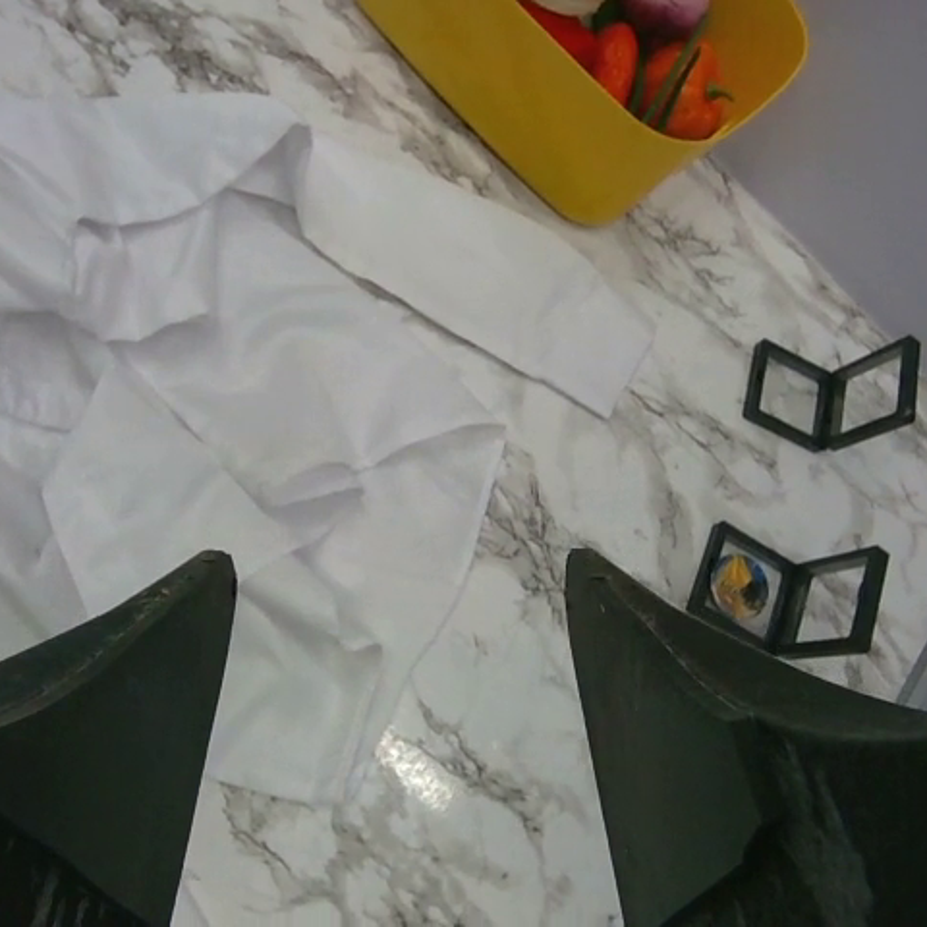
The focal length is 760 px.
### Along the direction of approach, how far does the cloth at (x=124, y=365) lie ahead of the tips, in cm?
Roughly 22.4 centimeters.

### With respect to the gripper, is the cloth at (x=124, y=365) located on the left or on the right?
Left.

